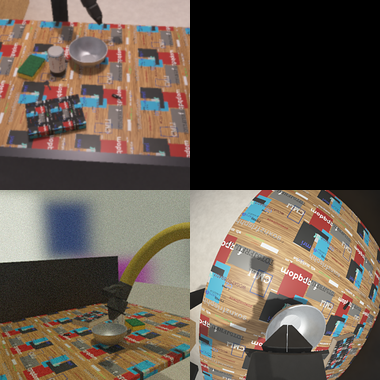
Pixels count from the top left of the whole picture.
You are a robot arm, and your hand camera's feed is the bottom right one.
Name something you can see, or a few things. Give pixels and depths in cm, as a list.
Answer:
- bowl (301, 321): 29.2 cm
- plug (346, 306): 33.5 cm
- book (338, 350): 33.5 cm

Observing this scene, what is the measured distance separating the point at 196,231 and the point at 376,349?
1.83 meters

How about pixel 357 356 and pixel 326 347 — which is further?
pixel 357 356

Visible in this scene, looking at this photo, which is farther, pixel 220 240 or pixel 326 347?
pixel 220 240

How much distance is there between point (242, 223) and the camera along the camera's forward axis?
220 millimetres

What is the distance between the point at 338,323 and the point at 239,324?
362 millimetres

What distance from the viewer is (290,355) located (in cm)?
7.8

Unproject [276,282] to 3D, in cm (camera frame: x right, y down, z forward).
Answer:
(-2.2, -0.8, 26.4)

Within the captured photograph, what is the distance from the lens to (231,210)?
71.0 cm

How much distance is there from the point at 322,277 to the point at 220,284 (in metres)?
0.30

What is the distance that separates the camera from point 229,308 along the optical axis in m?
0.24

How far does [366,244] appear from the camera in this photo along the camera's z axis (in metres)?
0.36

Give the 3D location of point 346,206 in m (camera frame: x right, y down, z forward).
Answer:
(0.288, -0.377, 0.305)

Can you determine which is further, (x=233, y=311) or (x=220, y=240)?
(x=220, y=240)

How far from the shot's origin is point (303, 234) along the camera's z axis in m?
0.27

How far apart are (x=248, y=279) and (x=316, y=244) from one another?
8.76 inches

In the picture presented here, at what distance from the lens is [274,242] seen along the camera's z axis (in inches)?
9.84

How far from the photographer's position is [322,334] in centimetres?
25.0
